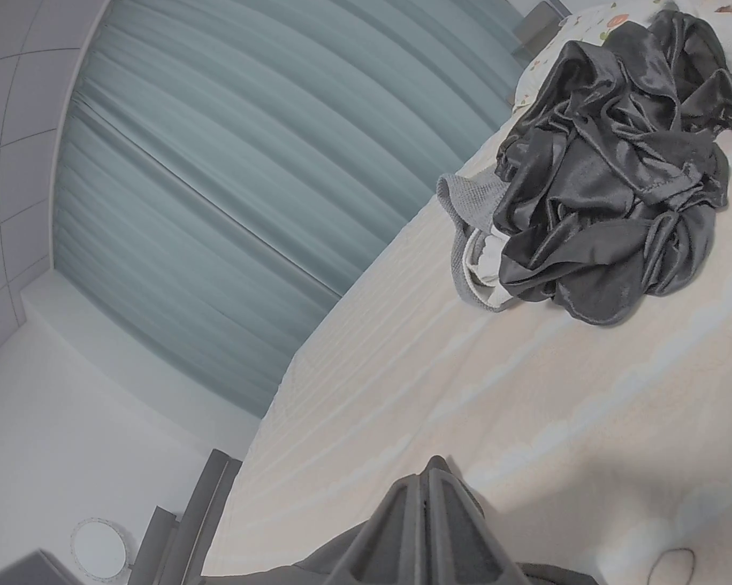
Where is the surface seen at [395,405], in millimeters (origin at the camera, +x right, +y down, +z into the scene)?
(32, 132, 307)

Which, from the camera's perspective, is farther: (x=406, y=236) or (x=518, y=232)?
(x=406, y=236)

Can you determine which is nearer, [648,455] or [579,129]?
[648,455]

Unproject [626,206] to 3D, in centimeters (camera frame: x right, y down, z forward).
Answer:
(16.9, -6.5, 13.4)

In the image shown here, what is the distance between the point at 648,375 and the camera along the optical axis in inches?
3.77

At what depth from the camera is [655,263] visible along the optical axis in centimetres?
11.4

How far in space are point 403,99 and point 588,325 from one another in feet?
4.54

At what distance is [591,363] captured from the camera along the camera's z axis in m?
0.13

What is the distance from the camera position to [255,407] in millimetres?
2435

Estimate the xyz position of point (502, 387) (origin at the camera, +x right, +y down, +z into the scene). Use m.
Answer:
(0.104, 0.072, 0.187)

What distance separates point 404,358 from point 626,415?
28.7 centimetres

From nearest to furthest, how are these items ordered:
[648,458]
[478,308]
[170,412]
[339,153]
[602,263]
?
[648,458], [602,263], [478,308], [339,153], [170,412]

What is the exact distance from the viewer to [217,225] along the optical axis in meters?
1.61

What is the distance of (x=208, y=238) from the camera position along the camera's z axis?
165.8cm

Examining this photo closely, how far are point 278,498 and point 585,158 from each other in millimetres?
669

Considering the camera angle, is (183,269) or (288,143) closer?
(288,143)

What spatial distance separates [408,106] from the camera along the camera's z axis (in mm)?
1188

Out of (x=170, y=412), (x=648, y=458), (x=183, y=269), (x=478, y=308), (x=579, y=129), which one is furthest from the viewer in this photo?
(x=170, y=412)

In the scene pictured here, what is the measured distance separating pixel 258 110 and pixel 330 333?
1.19m

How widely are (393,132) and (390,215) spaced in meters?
0.41

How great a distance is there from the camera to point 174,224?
5.352 ft

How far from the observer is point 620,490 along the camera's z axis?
2.92 inches

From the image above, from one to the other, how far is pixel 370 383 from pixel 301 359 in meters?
0.90
